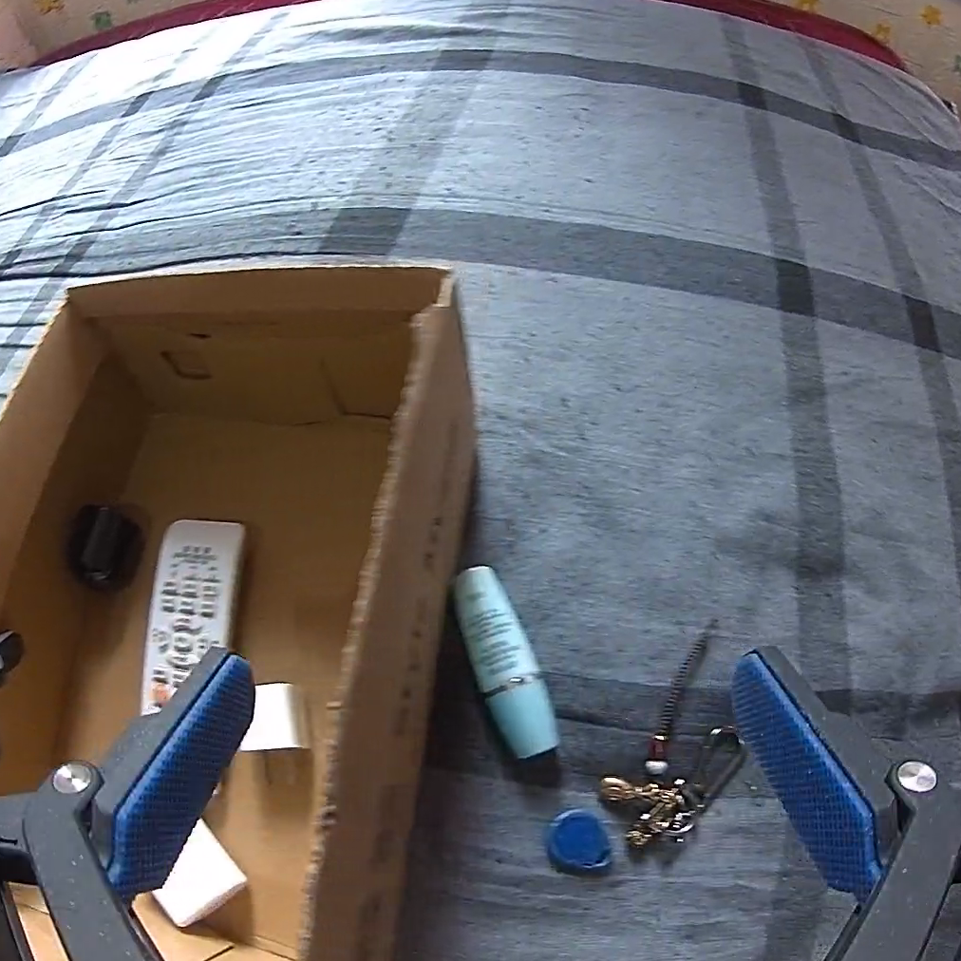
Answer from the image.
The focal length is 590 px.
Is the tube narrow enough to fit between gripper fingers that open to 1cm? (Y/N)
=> N
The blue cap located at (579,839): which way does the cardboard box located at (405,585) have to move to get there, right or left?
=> right
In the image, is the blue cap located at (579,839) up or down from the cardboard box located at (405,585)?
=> down
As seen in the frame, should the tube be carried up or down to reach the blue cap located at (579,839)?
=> down
